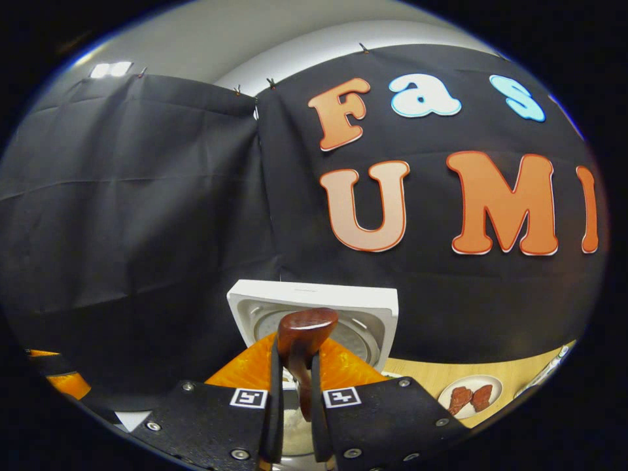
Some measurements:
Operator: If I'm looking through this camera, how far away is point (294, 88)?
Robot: The camera is 77.8 centimeters from point (294, 88).
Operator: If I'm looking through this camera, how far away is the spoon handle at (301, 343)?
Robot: The camera is 9.4 centimeters from the spoon handle at (301, 343).
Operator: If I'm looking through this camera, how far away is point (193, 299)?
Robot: The camera is 58.5 centimeters from point (193, 299).
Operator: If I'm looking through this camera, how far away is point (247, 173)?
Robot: The camera is 86.8 centimeters from point (247, 173).
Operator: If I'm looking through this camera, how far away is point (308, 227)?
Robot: The camera is 86.8 centimeters from point (308, 227).
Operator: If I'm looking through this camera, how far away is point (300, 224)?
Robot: The camera is 88.5 centimeters from point (300, 224).
